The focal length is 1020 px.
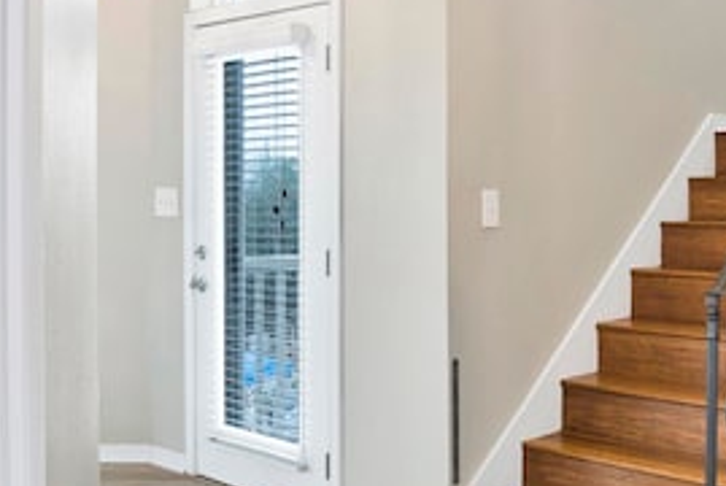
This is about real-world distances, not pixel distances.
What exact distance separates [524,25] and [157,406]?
2618mm

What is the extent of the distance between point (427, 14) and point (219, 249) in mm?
1608

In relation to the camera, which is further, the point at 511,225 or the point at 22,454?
the point at 511,225

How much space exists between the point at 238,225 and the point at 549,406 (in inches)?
63.2

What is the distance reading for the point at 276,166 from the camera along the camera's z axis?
449 cm

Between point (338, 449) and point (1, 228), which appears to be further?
point (338, 449)

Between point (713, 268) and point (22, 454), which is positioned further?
point (713, 268)

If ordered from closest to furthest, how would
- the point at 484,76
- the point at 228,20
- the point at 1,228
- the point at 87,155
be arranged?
1. the point at 1,228
2. the point at 87,155
3. the point at 484,76
4. the point at 228,20

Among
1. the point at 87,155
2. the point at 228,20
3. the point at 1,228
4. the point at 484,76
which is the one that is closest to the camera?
the point at 1,228

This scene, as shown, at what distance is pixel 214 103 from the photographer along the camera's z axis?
15.5 feet

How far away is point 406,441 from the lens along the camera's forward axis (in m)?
3.91

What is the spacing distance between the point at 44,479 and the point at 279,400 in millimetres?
2316

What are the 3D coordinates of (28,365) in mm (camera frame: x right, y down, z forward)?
(-681, 248, 2123)

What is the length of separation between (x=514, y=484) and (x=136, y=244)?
2.25 metres

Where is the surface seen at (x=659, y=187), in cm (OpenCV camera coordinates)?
(137, -26, 466)

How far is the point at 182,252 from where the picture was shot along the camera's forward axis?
4.94m

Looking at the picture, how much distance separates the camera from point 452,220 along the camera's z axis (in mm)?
3735

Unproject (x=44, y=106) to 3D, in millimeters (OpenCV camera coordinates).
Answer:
(-677, -292, 2190)

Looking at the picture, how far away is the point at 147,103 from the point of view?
5.08 m

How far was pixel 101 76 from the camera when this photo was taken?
5133mm

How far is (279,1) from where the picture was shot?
4364mm

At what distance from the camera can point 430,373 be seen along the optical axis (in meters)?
3.82

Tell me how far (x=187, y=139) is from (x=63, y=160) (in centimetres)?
252
